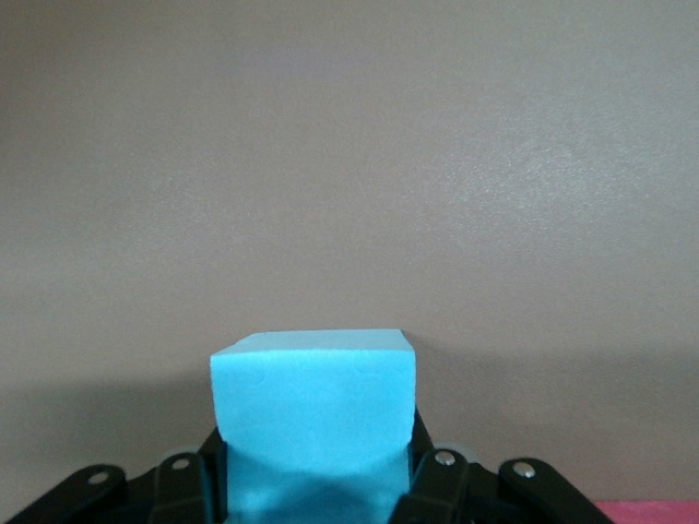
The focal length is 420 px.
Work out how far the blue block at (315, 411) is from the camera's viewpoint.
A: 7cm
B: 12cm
B
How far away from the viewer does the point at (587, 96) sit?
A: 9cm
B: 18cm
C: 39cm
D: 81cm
B
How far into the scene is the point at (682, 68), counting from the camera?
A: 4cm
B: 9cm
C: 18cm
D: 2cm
C
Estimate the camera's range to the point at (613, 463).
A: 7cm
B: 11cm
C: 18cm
C
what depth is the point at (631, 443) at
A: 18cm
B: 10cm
A
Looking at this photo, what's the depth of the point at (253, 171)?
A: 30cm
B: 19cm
B
